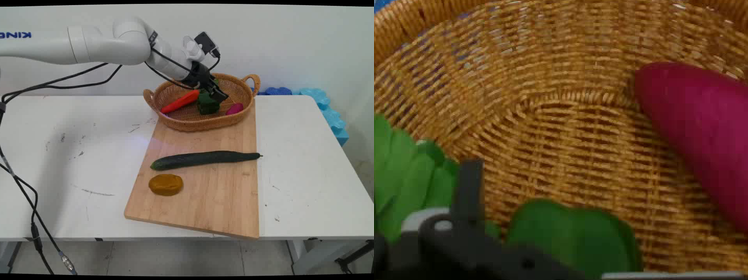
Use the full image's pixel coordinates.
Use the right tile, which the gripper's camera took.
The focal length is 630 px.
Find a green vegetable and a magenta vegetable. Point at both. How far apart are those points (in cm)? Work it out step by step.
Green vegetable: at (576, 234), depth ≈ 24.0 cm
Magenta vegetable: at (728, 137), depth ≈ 26.2 cm
Offset across the image ≈ 7.4 cm
Depth offset = 26.2 - 24.0 = 2.2 cm
Straight-line distance = √(offset across the image² + depth offset²) = √(7.4² + 2.2²) = 7.7 cm
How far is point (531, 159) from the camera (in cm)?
32.7
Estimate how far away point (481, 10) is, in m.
0.322
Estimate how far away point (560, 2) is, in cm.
32.2
